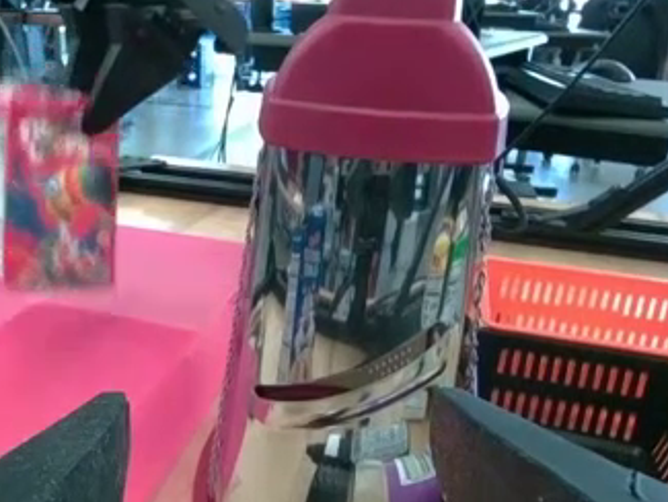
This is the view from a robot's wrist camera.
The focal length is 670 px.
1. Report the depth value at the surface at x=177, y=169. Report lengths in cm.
Around 77.7 cm
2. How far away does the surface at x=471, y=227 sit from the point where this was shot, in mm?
Around 233 mm
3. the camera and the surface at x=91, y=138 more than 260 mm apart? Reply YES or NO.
YES
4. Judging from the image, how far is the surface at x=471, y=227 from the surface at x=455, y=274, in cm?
Around 1.6 cm
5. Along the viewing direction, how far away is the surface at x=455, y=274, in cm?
Around 23.3 cm
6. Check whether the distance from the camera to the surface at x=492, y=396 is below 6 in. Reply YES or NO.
NO
